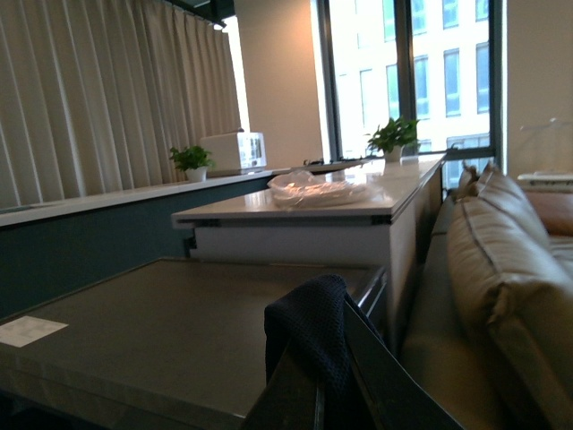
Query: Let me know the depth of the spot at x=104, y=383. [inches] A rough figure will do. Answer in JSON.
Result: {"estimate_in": 15}
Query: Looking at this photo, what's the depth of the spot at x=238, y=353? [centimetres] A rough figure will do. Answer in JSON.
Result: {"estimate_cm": 44}
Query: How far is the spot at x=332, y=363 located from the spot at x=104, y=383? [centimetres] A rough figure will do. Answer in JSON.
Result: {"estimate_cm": 42}
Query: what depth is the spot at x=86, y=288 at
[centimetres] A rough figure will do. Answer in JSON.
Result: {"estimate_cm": 72}
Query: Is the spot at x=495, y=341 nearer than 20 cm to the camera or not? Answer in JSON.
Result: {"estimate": false}
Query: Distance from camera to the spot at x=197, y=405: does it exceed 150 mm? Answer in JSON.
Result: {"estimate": true}
